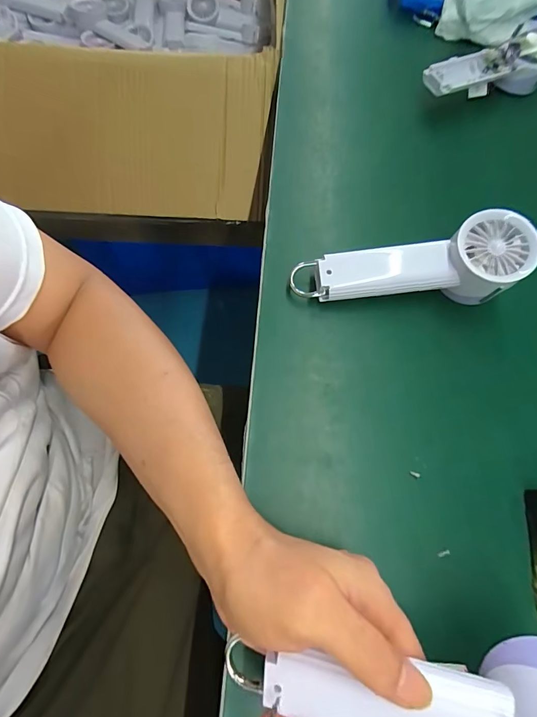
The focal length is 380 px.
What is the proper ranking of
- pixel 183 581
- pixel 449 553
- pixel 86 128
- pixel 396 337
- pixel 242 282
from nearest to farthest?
1. pixel 449 553
2. pixel 396 337
3. pixel 183 581
4. pixel 86 128
5. pixel 242 282

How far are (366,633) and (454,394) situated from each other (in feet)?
0.660

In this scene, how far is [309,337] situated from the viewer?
1.100ft

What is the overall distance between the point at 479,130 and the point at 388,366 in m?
0.352

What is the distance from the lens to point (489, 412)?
324 millimetres

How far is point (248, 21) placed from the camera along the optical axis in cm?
74.1

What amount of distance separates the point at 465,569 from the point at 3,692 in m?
0.382

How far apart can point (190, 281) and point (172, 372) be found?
94.4 cm

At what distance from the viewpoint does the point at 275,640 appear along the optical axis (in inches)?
7.32

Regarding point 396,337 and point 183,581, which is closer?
point 396,337

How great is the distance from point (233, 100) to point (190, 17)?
0.398m

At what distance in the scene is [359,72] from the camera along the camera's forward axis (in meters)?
0.457

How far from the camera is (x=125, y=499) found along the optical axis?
39.6cm

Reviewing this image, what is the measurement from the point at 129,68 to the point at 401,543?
61.4 cm

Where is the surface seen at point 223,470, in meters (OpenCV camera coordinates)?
(-0.029, 0.070, 0.251)

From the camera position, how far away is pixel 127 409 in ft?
0.933

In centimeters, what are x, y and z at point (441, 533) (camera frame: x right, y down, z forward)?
(12.4, 12.4, 28.8)

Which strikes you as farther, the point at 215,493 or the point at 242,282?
the point at 242,282

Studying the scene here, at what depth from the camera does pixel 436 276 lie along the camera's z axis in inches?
12.75

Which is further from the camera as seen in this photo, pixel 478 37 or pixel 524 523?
pixel 478 37

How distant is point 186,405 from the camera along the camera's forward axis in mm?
277

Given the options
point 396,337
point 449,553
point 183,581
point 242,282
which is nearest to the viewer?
point 449,553

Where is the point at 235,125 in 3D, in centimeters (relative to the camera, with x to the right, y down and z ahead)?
(-4.7, -32.7, 51.6)
